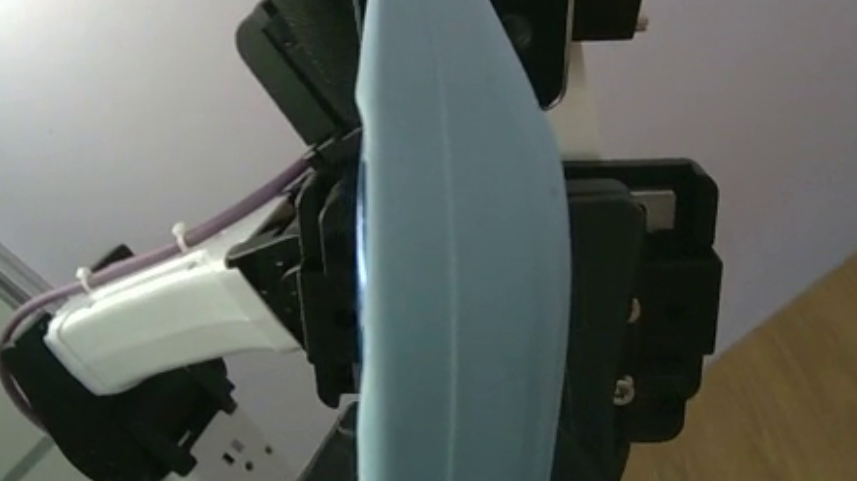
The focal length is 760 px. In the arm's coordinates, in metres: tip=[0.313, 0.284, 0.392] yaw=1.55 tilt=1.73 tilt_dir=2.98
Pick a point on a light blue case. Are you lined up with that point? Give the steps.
Light blue case: at (464, 216)
Where the gripper would land if lowered vertically: below the image
Offset right in the image ~ 0.027 m
Offset up in the image ~ -0.029 m, after correcting for the viewing angle (in raw pixels, the point is above the landing spot)
Image right, in the arm's axes = (cos(yaw), sin(yaw)) = (cos(1.55), sin(1.55)) = (0.021, 1.000)
Image up, in the arm's axes = (-sin(yaw), cos(yaw)) = (-1.000, 0.021)
Move = offset right * image right + offset up * image up = 0.027 * (0.021, 1.000) + (-0.029) * (-1.000, 0.021) = (0.030, 0.026) m
Target = tip + move = (0.313, 0.284) + (0.030, 0.026) = (0.343, 0.310) m
Distance to move = sqrt(0.030**2 + 0.026**2) = 0.040 m
Lined up (within 0.02 m)? 0.040 >= 0.02, so no
